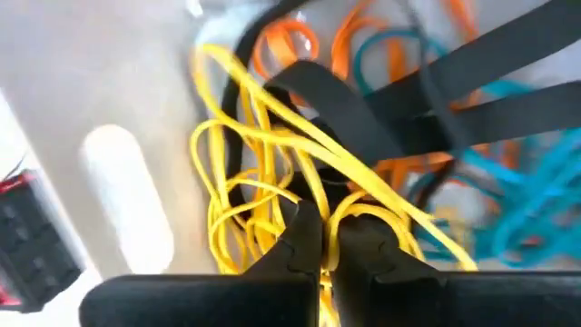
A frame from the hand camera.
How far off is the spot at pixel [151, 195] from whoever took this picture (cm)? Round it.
11 centimetres.

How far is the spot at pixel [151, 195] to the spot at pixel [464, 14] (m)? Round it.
0.13 metres.

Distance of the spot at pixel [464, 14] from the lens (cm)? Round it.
11 centimetres.

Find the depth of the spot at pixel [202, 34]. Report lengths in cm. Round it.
12 centimetres.

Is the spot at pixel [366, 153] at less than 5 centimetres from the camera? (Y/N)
N.

